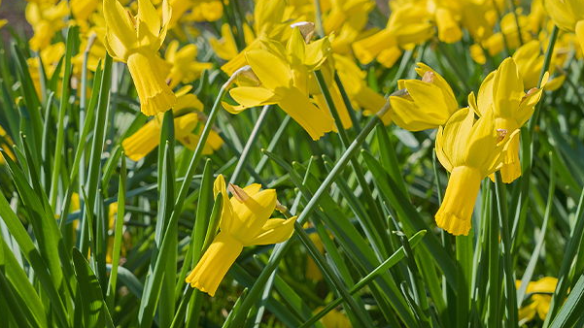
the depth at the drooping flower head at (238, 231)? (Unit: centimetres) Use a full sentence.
The camera sees the drooping flower head at (238, 231) at a depth of 57.1 cm.
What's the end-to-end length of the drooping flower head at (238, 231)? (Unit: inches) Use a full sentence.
The overall length of the drooping flower head at (238, 231) works out to 2.5 in.
